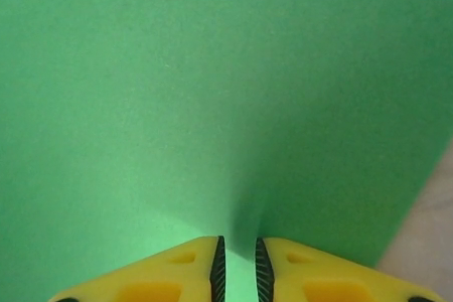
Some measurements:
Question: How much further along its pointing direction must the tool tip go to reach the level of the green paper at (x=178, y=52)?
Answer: 0.7 centimetres

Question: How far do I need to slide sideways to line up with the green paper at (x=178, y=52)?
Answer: Left by 1.3 centimetres

